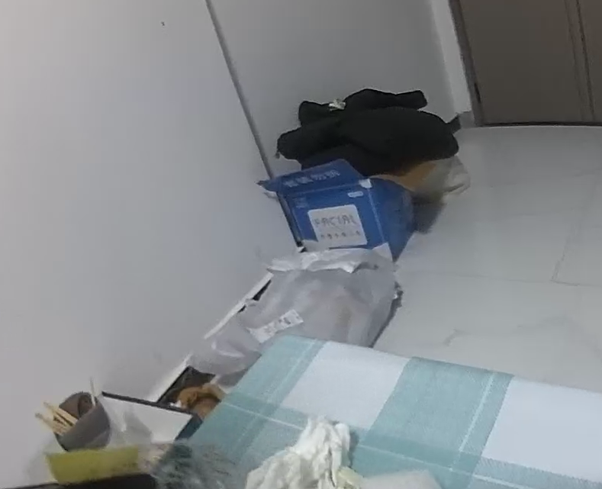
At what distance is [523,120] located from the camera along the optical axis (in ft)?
7.278

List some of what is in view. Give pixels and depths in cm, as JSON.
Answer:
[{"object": "table", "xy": [572, 457], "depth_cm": 18.5}]

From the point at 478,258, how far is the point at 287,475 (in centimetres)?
107.3

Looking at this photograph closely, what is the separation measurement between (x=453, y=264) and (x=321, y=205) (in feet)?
1.296

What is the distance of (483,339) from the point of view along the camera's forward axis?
2.965ft

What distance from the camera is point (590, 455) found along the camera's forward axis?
18.2 cm

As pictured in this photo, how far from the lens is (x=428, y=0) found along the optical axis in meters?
2.121

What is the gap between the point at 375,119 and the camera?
46.03 inches

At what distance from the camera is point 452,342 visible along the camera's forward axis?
0.930 meters

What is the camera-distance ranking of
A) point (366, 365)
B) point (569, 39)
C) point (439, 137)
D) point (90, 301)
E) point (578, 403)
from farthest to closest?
point (569, 39), point (439, 137), point (90, 301), point (366, 365), point (578, 403)

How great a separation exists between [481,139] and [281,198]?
1.236 meters

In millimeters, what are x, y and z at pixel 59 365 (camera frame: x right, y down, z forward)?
(-520, 206, 879)

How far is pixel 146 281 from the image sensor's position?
1053 mm

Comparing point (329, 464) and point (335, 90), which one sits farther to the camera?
point (335, 90)

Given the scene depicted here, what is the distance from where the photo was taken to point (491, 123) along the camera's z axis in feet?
7.653

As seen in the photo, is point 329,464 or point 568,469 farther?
point 329,464

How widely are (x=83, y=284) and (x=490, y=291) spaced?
919mm

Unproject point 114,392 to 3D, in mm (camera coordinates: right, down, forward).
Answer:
(-432, 295, 969)
